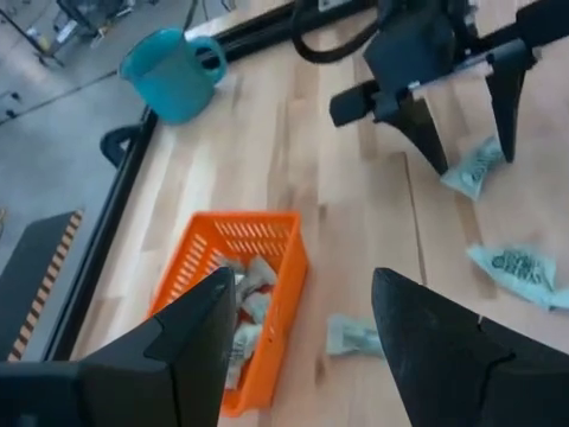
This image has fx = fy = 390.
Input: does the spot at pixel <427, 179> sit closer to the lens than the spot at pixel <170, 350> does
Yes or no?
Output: no
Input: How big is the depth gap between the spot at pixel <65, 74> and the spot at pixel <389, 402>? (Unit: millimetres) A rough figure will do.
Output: 3354
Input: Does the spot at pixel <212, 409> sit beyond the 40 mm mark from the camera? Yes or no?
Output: yes
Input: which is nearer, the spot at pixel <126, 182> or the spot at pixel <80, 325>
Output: spot at pixel <80, 325>
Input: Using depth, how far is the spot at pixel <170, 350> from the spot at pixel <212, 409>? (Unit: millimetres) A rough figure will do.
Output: 28
